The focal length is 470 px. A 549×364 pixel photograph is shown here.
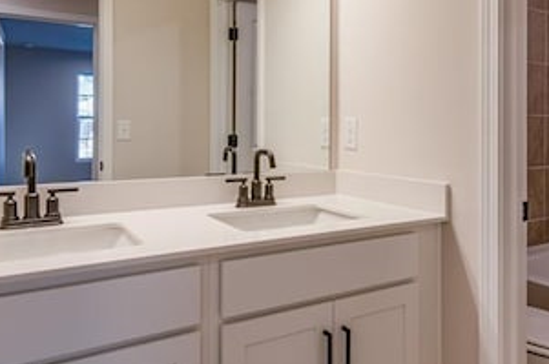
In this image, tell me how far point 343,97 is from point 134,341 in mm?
1217

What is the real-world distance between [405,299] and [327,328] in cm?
29

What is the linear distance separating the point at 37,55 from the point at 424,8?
127 cm

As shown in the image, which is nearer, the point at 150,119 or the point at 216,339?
the point at 216,339

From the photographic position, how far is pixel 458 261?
147 cm

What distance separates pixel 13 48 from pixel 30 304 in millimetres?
881

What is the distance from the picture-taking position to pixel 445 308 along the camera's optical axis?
1524 millimetres

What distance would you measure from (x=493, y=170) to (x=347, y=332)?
60cm

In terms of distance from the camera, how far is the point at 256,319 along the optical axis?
121 cm

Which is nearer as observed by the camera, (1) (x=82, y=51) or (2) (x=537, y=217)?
(1) (x=82, y=51)

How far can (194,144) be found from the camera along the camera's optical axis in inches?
68.1

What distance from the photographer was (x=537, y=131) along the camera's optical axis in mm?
2653

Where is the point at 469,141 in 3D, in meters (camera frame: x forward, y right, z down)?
(1.37, 0.58, -0.13)

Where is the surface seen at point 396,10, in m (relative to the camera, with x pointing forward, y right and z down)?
(1.58, 0.43, -0.61)

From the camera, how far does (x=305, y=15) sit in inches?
73.5

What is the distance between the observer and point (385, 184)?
168 cm

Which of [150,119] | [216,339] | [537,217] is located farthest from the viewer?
[537,217]

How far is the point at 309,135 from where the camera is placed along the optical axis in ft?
6.29

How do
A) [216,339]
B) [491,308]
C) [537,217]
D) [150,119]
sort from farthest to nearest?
[537,217] → [150,119] → [491,308] → [216,339]

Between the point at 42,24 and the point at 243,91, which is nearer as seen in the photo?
the point at 42,24

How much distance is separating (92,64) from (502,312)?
1.48 metres

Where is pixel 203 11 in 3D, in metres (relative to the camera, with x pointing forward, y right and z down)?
(1.72, -0.27, -0.66)

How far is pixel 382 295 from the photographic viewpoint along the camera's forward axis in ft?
4.58
